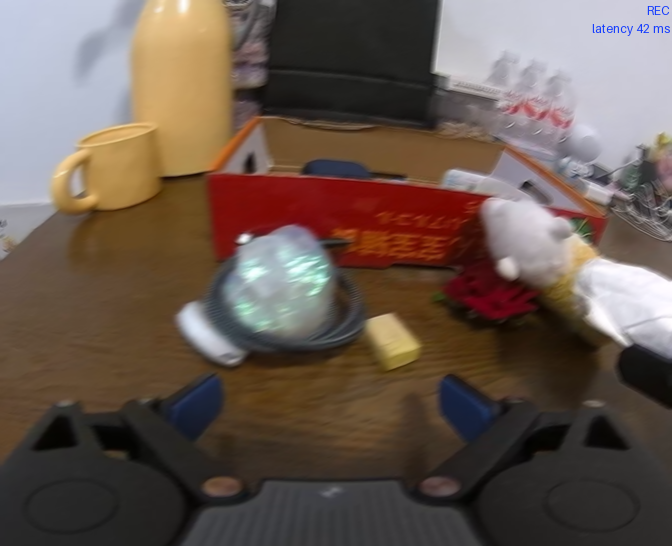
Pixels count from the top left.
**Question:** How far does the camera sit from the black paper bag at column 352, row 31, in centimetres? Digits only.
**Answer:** 47.3

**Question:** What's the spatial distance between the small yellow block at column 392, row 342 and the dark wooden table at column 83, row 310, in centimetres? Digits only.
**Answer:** 20.5

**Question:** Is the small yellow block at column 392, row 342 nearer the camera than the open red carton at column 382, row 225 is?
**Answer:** Yes

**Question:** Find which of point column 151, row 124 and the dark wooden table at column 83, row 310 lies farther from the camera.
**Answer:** point column 151, row 124

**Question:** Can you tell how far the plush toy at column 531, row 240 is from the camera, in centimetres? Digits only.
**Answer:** 19.4

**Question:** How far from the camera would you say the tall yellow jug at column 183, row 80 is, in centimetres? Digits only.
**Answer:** 36.6

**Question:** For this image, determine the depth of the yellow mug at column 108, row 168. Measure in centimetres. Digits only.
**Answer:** 31.6

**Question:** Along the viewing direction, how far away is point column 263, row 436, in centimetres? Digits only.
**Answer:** 15.4

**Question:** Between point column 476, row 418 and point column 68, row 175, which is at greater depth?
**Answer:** point column 68, row 175

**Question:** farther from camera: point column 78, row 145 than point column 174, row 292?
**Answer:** Yes

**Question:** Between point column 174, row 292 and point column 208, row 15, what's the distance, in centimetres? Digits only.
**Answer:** 34.1

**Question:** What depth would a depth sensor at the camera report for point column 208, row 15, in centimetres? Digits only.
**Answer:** 34.4

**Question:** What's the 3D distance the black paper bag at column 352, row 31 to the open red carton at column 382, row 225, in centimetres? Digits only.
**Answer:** 39.7

